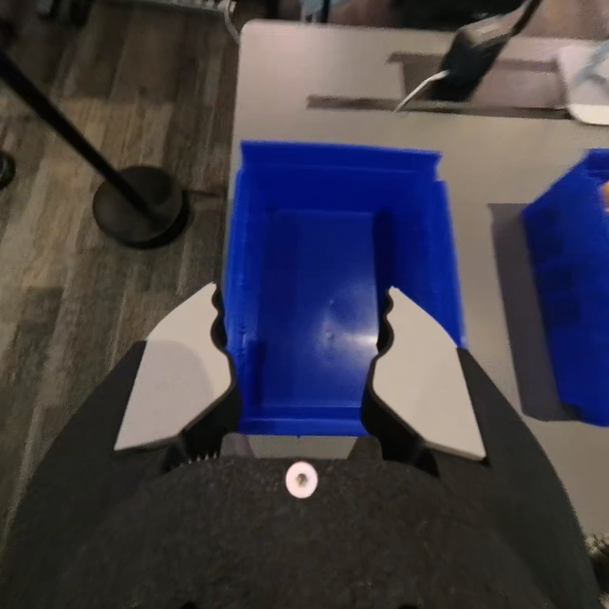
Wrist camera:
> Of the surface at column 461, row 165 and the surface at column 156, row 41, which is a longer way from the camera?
the surface at column 156, row 41
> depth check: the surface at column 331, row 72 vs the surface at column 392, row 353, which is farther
the surface at column 331, row 72
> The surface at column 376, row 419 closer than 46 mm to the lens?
no
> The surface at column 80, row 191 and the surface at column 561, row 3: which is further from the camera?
the surface at column 561, row 3
